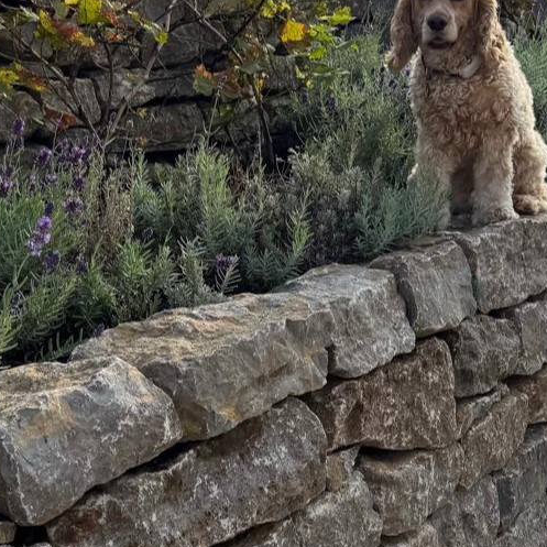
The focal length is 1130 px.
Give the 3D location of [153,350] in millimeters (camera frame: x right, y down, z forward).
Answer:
(-297, 190, 2772)

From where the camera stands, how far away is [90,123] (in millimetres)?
4857

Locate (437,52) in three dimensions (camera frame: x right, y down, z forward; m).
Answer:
(0.61, -0.82, 4.24)

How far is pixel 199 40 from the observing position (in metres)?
5.45

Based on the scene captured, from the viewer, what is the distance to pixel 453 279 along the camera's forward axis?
3860mm

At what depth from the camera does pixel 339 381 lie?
10.7 feet

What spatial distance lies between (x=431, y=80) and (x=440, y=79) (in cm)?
4

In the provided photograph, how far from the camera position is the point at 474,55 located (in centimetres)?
426

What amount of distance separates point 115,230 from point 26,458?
1419 mm

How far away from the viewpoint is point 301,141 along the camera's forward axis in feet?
17.9

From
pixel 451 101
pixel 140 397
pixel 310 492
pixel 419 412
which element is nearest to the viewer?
pixel 140 397

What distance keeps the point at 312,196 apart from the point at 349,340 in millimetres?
972

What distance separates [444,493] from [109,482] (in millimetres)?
1545

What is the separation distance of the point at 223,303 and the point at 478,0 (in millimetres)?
1769

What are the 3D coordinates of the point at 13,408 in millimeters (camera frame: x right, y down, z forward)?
(-547, 285, 2349)

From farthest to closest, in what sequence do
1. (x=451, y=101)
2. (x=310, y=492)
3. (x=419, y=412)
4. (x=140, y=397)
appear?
1. (x=451, y=101)
2. (x=419, y=412)
3. (x=310, y=492)
4. (x=140, y=397)

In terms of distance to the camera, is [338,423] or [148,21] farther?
[148,21]

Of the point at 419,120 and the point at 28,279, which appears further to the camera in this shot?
the point at 419,120

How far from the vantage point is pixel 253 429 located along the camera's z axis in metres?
2.88

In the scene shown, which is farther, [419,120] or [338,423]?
[419,120]

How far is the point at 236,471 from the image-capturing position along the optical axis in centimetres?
278

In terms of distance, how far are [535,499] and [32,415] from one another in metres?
2.70

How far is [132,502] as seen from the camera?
2497mm
